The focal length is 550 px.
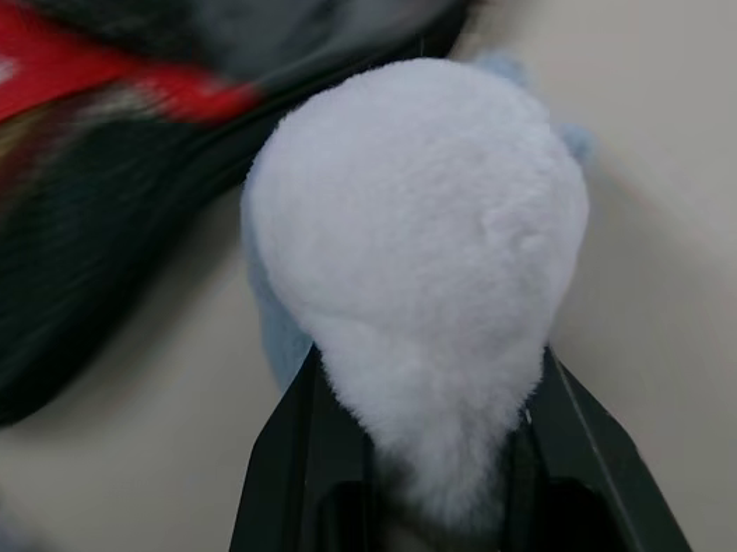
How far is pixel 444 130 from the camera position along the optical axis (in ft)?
0.224

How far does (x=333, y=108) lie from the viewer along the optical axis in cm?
7.6

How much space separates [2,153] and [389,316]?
0.155 meters

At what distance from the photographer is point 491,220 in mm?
63

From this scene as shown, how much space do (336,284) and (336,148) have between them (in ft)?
0.058

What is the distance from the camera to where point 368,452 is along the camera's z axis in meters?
0.061

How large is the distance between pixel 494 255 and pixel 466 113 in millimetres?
20

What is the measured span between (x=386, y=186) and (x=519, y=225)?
0.016m

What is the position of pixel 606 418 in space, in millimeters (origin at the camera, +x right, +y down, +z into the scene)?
(28, 17, 64)

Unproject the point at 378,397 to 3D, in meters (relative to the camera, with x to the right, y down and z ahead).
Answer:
(0.001, 0.014, 0.062)

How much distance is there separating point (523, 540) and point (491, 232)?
3.5cm

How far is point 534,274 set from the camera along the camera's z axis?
0.210ft

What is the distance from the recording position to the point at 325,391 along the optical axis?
0.217ft

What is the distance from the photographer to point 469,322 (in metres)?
0.062

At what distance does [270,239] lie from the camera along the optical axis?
0.074 m

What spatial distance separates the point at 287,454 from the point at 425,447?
1.5 cm

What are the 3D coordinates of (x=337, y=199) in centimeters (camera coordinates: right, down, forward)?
(-0.4, -0.9, 6.7)

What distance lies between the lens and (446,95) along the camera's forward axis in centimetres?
7.3
